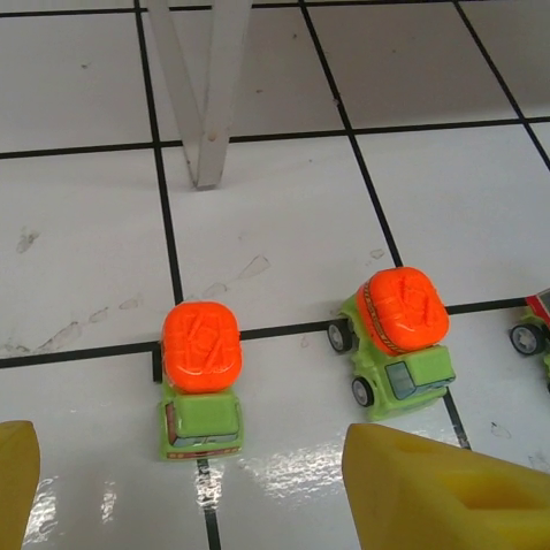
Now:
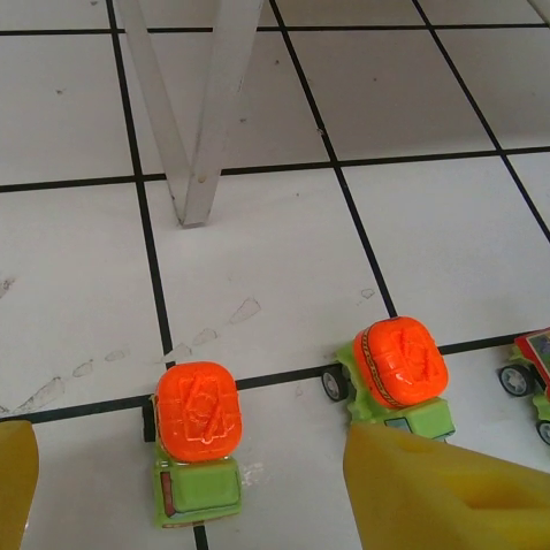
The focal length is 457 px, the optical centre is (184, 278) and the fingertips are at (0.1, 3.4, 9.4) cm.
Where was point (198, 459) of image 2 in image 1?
[199, 388]
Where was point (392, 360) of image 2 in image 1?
[392, 306]
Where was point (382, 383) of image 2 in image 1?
[382, 328]
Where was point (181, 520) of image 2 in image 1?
[183, 448]
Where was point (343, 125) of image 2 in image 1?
[359, 95]
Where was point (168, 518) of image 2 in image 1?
[171, 446]
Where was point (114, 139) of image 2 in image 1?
[134, 109]
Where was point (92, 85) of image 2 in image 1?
[115, 60]
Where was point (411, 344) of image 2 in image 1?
[412, 291]
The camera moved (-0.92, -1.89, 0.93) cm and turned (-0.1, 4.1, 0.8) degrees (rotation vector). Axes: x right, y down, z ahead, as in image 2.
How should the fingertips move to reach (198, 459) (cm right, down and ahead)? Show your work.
Same point in image 1: (199, 388)
Lens distortion: small
Corrected for the turn = (199, 388) rotated by (0.1, -4.1, -0.8) degrees = (168, 387)
Parallax in y = 387 - 459 = -72 px
Pixels from centre = 387 - 278 = 109 px
Depth = (focal length * move down - pixels from centre * move ahead) / parallax = (457 * (-1.89) - 109 * 0.93) / (-72) = (-863.73 - 101.37) / (-72) = -965.1 / (-72) = 13.4 cm
Right of the camera = (x - centre x) * depth / focal length = (198 - 184) * 13.4 / 457 = 0.4 cm
Down from the camera = (y - centre y) * depth / focal length = (459 - 278) * 13.4 / 457 = 5.3 cm
From the fingertips = (right, down, depth) - fingertips = (0.4, 5.3, 13.4) - (0.1, 3.4, 9.4) = (0.3, 1.9, 4.0) cm
Between the fingers? no
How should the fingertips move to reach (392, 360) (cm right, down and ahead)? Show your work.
Same point in image 1: (392, 306)
Lens distortion: small
Corrected for the turn = (392, 306) rotated by (0.1, -4.1, -0.8) degrees = (354, 302)
Parallax in y = 302 - 360 = -58 px
Pixels from centre = 302 - 278 = 24 px
Depth = (focal length * move down - pixels from centre * move ahead) / parallax = (457 * (-1.89) - 24 * 0.93) / (-58) = (-863.73 - 22.32) / (-58) = -886.05 / (-58) = 15.3 cm
Right of the camera = (x - centre x) * depth / focal length = (392 - 184) * 15.3 / 457 = 7.0 cm
Down from the camera = (y - centre y) * depth / focal length = (360 - 278) * 15.3 / 457 = 2.7 cm
From the fingertips = (right, down, depth) - fingertips = (7.0, 2.7, 15.3) - (0.1, 3.4, 9.4) = (6.9, -0.7, 5.9) cm
Between the fingers? no
